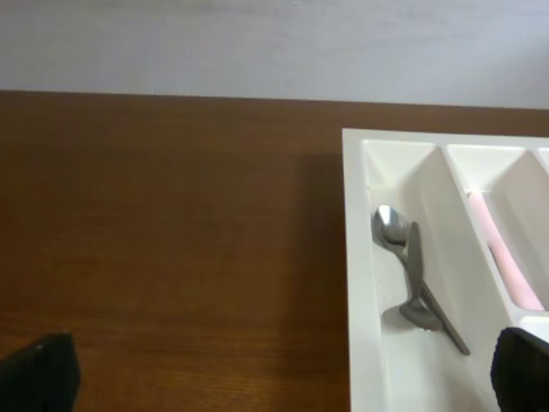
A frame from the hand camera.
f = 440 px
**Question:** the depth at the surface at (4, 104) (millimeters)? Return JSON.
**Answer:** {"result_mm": 620}

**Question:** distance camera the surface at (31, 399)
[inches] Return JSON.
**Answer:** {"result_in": 3.2}

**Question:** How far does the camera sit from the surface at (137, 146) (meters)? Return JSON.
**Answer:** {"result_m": 0.518}

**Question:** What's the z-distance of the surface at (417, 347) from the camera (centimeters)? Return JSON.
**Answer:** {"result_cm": 28.8}

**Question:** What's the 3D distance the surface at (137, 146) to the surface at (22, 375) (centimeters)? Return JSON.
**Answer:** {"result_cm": 46.5}

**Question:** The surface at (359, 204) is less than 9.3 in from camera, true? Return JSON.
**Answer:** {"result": false}

